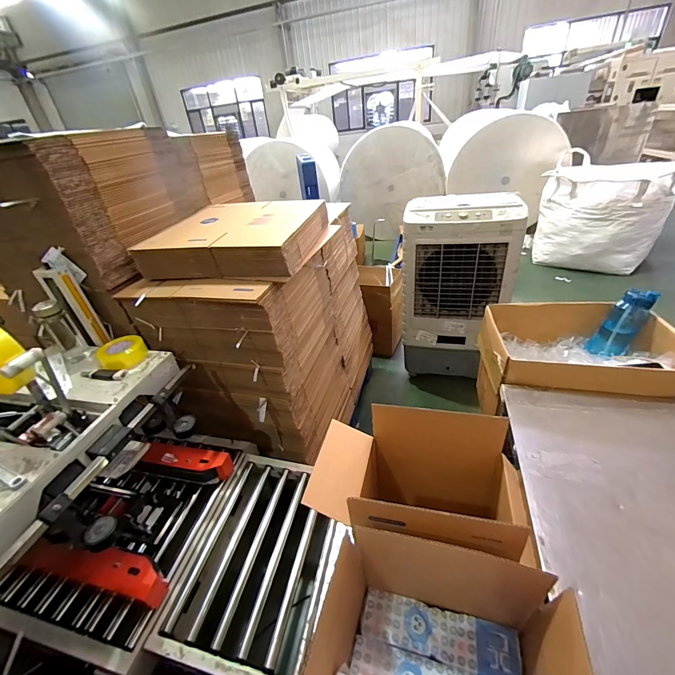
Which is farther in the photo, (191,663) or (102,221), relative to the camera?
(102,221)

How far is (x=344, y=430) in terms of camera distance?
0.924 m

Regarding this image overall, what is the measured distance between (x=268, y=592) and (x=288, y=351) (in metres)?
0.773

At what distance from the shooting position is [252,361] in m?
1.221

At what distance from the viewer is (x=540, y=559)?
686 millimetres

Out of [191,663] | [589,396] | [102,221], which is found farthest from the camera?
[102,221]

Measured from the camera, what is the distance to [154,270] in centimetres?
126.6

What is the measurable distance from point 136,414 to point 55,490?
0.261 metres

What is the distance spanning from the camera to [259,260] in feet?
3.649

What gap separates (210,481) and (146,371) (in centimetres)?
51.4

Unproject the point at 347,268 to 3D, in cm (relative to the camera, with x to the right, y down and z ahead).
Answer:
(6.5, -43.2, 202.5)

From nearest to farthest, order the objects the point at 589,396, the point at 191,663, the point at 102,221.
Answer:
1. the point at 191,663
2. the point at 589,396
3. the point at 102,221

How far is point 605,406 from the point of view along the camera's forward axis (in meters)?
1.016

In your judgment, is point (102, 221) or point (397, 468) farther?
point (102, 221)

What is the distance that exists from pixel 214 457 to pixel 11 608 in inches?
31.30

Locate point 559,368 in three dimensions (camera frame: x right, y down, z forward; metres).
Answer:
(0.740, 0.104, 1.081)

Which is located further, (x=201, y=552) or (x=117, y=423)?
(x=201, y=552)

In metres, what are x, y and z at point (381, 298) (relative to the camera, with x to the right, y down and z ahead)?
(0.346, -0.308, 2.567)

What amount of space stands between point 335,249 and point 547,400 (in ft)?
4.004

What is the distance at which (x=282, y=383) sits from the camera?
49.29 inches

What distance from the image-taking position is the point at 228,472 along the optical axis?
1312mm

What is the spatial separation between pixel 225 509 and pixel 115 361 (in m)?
0.685

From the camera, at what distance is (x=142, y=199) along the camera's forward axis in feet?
4.497
